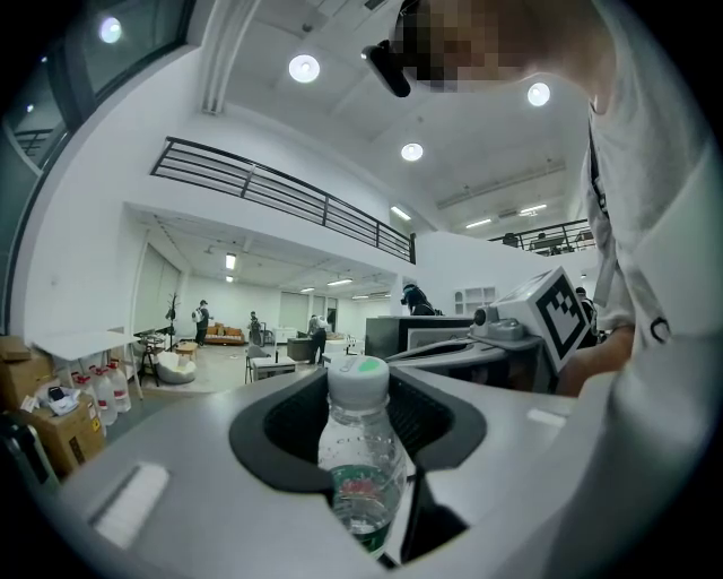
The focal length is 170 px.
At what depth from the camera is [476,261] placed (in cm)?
357.3

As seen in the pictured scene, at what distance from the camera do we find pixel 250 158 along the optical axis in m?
2.322

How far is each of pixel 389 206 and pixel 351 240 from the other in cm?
243.8

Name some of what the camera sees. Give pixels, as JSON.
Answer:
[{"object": "red-and-green label", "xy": [359, 480]}]

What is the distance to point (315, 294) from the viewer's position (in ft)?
22.974

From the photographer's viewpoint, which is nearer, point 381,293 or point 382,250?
point 382,250

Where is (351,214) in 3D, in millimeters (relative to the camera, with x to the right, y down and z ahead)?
(-108, -1643, 3722)

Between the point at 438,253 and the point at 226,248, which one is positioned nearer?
the point at 226,248

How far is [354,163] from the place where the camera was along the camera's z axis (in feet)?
12.288

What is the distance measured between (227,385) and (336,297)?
205.23 inches

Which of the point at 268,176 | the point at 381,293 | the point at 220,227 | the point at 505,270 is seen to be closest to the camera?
the point at 220,227

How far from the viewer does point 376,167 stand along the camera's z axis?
434.0cm

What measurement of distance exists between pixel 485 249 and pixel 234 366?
6.847 meters

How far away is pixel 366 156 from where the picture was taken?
4.120 m

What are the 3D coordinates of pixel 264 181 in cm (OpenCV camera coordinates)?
(-160.6, -183.7, 250.7)

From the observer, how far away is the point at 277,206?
2.658 m

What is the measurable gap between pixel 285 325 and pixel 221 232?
473.7 cm

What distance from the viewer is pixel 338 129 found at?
10.526 ft
